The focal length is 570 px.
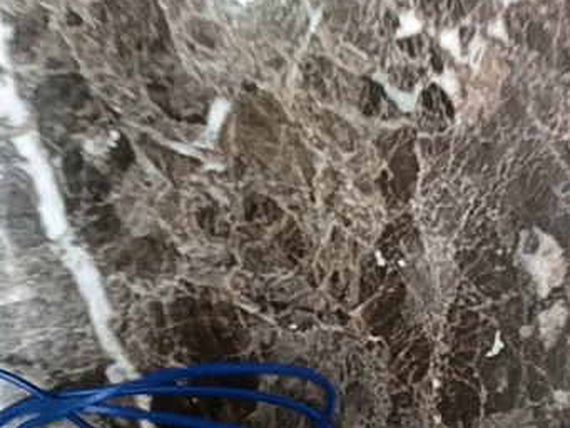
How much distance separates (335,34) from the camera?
12.2cm

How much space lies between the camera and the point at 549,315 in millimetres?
126

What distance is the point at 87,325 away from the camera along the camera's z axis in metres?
0.114

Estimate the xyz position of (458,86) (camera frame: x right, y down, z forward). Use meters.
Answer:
(0.040, -0.029, 0.125)

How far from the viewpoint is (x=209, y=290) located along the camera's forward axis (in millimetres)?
117

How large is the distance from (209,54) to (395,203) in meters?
0.051

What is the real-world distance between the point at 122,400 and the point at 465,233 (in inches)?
3.26

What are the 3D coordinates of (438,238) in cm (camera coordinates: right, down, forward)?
(3.4, 0.5, 12.3)

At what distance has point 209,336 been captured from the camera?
11.7 cm

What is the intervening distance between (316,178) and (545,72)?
64 mm

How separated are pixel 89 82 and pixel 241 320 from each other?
0.060 m

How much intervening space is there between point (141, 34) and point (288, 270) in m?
0.059

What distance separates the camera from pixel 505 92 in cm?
12.6

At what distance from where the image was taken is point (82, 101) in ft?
0.377

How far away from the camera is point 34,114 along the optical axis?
0.114m

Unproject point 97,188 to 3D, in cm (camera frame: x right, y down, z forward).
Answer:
(-3.9, -0.5, 11.5)

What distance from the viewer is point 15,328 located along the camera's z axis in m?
0.112

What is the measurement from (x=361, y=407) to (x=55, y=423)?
2.63 inches
